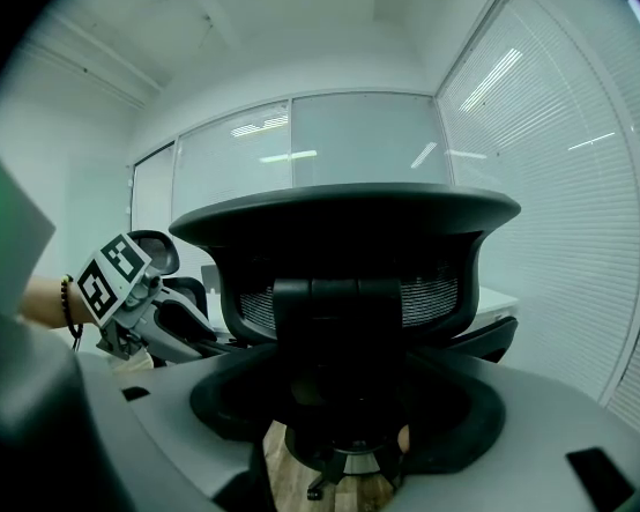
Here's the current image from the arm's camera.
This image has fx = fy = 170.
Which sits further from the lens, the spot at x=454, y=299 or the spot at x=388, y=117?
spot at x=388, y=117
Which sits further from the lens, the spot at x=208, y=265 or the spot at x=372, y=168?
spot at x=208, y=265
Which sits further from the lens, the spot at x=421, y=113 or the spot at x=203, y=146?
spot at x=203, y=146
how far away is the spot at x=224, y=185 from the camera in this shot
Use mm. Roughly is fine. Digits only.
1361
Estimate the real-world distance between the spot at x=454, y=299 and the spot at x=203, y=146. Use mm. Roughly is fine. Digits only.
2089
